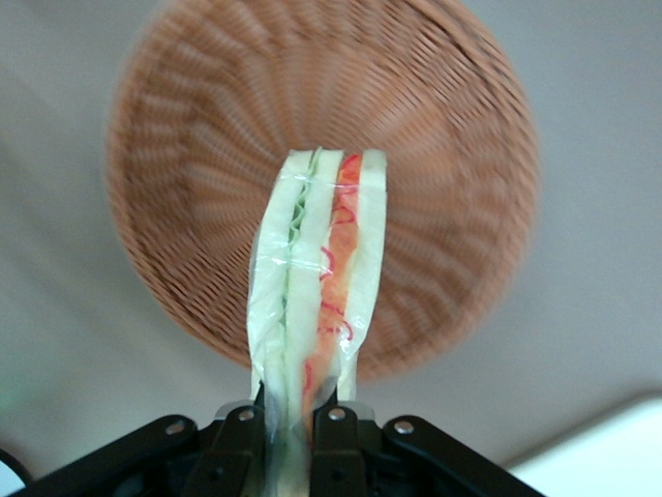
Input: So how far away from us is the spot at pixel (x=563, y=358) in this picture (cm)? Digits only.
Output: 34.1
Input: For the tray at (x=610, y=460) and the basket at (x=208, y=124), whose distance to the camera is larger?
Output: tray
Input: Tell me the distance from the viewpoint to the spot at pixel (x=60, y=401). I need it in cm. Digits only.
Output: 44.7
Input: Answer this for the image: the sandwich at (x=316, y=269) closer to the camera than the spot at pixel (x=580, y=387)?
Output: yes
Input: camera to the spot at pixel (x=451, y=467) longer than camera to the spot at pixel (x=454, y=110)?
Output: no
Input: From the camera, how far is the spot at pixel (x=267, y=79) (cm)? Digits only.
Output: 29.0
